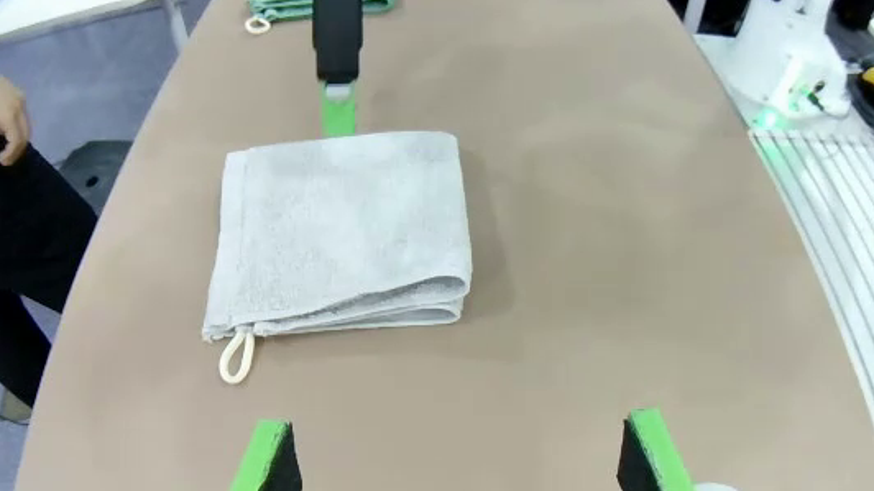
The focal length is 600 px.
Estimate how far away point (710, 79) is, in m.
0.577
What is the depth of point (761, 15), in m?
0.695
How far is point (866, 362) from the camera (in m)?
0.525
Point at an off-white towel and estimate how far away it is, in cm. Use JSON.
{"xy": [342, 235], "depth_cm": 43.8}
